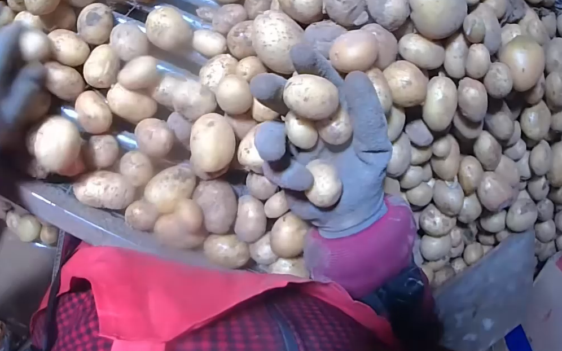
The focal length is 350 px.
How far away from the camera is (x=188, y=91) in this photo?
31.3cm

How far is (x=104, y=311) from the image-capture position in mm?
171

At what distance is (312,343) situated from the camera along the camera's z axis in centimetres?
19.3

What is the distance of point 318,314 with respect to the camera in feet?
0.788

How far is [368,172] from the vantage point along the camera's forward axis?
251 mm

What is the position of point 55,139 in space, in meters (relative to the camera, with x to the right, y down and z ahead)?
(-0.203, -0.028, 0.267)

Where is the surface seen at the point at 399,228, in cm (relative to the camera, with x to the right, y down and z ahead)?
(10.3, 4.7, 28.3)

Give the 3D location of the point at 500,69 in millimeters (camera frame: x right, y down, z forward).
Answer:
(209, -81, 261)

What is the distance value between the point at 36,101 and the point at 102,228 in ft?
0.492

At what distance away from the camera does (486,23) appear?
0.264 meters

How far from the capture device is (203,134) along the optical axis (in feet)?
1.019

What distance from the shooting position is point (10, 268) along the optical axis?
49.2 cm

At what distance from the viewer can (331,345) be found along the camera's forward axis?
197mm

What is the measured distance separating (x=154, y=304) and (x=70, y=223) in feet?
0.614
